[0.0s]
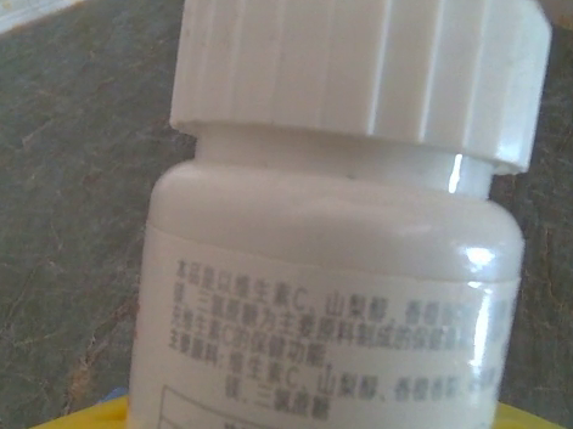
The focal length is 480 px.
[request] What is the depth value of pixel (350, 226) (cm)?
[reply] I'd estimate 4.9 cm.
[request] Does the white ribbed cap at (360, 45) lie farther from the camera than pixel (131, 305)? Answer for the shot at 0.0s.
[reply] No.
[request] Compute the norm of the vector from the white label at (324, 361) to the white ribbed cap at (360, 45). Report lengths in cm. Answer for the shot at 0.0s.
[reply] Close to 3.3 cm.
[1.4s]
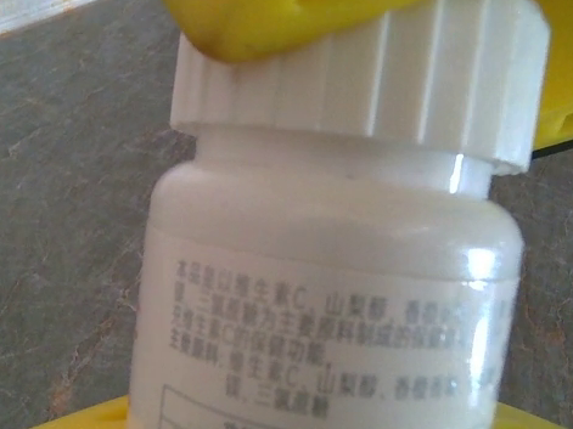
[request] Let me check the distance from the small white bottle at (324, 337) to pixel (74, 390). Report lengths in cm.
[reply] Around 24.1 cm, point to point.
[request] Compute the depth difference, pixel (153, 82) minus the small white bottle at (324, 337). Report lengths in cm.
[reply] 38.6 cm farther.
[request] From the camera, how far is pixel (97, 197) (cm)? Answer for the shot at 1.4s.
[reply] Roughly 33.6 cm.
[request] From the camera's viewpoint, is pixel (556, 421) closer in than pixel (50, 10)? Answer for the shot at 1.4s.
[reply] Yes.
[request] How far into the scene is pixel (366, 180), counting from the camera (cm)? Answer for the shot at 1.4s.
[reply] Looks like 5.3 cm.
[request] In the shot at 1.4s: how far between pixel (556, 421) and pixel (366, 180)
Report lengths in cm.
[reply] I'd say 27.0 cm.
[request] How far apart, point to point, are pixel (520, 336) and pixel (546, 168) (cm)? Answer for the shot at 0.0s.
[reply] They're about 15.6 cm apart.
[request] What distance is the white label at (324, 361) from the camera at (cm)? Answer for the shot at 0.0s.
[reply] Depth: 4.9 cm.
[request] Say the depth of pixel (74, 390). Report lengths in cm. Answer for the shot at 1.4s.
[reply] Approximately 24.6 cm.
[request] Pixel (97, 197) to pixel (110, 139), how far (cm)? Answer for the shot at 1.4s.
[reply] I get 6.4 cm.
